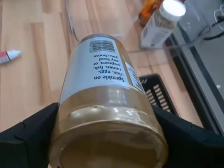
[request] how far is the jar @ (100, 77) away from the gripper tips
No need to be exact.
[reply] Around 3 centimetres, I'd say.
